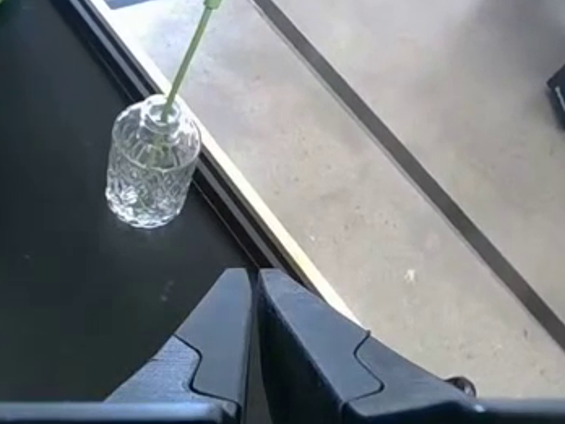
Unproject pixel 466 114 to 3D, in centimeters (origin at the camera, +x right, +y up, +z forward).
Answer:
(65.2, 35.0, 198.4)

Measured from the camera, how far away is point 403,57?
203.2cm

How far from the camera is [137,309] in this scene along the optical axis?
0.379 meters

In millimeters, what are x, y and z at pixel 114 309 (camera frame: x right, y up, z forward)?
(-123, -71, 373)

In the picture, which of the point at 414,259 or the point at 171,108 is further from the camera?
the point at 414,259

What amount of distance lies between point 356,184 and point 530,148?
75.4cm

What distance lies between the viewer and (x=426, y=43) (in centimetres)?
212.2

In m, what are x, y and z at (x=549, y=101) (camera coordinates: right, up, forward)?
(1.024, 0.429, 2.179)

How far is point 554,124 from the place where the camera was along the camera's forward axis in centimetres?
211.6

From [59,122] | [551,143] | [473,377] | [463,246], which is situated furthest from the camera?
[551,143]

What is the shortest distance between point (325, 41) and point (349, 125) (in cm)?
38.2

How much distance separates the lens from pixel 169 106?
0.342 m

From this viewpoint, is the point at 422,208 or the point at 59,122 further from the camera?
the point at 422,208

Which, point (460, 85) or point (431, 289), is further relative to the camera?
point (460, 85)

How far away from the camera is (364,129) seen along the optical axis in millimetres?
1777

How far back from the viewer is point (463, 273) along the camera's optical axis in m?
1.616

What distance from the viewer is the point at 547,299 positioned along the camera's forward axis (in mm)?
1676

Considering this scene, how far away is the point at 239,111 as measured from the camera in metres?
1.637

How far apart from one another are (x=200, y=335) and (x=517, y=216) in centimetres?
189.2

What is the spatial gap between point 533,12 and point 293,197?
165.7cm

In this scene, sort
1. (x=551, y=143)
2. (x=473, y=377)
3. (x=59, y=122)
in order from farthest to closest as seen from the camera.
(x=551, y=143), (x=473, y=377), (x=59, y=122)

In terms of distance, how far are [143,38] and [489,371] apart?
141.1 cm

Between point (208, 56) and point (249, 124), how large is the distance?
0.291 metres
